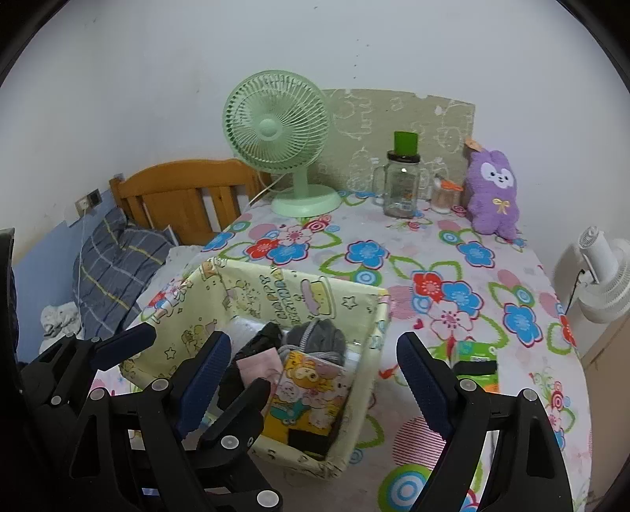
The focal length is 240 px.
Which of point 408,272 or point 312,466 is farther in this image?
point 408,272

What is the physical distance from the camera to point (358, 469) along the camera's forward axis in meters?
0.158

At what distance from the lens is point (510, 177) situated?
390 millimetres

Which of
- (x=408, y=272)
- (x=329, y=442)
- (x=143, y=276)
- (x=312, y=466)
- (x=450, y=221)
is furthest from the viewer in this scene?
(x=143, y=276)

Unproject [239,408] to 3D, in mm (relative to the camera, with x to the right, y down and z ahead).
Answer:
(-30, 57, 84)

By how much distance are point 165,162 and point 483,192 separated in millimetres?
1042

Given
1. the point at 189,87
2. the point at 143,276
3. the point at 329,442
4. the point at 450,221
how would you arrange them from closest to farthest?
the point at 329,442
the point at 450,221
the point at 189,87
the point at 143,276

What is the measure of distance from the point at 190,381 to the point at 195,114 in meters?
0.840

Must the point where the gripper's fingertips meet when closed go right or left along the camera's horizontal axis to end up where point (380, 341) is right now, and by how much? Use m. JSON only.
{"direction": "right", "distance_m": 0.047}

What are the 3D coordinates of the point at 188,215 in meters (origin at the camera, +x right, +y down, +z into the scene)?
(-0.488, -0.215, 0.850)

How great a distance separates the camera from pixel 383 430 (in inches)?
7.33

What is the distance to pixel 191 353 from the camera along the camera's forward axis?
0.748ft

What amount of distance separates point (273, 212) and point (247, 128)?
0.221 metres

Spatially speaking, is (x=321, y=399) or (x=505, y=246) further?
(x=505, y=246)

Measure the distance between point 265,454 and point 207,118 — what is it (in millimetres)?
833

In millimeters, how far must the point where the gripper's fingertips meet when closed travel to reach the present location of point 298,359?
49

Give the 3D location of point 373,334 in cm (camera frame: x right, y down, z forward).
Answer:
(4.3, 4.7, 16.6)

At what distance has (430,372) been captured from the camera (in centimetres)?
7.9

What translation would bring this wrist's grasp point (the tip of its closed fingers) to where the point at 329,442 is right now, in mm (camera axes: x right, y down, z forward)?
(11, 86, 12)

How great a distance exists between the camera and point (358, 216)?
1.688 ft

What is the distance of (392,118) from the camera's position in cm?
48.7

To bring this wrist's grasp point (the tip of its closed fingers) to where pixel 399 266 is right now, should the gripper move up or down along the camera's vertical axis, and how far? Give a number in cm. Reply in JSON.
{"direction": "up", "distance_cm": 4.2}

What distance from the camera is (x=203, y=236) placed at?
904 millimetres

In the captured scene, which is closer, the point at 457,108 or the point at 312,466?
the point at 312,466

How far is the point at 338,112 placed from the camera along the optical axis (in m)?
0.519

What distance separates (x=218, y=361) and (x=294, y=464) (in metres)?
0.071

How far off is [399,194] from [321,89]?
340 mm
